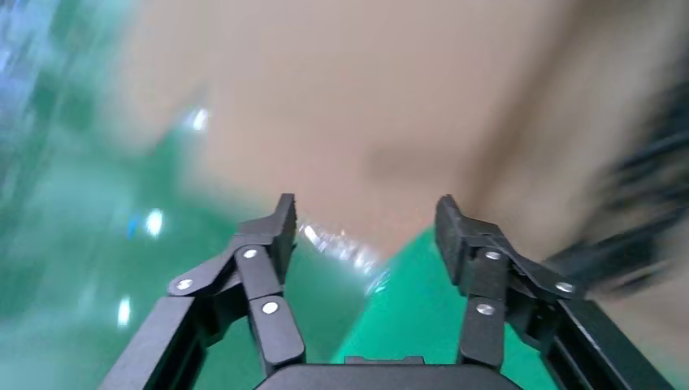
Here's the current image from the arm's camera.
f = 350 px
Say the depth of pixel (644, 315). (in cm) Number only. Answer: 20.0
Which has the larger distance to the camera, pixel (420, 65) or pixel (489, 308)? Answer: pixel (420, 65)
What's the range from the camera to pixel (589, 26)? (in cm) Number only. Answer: 23.9
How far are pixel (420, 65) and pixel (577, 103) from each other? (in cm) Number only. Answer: 13.1
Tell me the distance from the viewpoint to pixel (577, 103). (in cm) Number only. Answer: 23.6
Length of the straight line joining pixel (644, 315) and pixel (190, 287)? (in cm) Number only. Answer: 24.1
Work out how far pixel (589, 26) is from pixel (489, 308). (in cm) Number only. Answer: 24.3
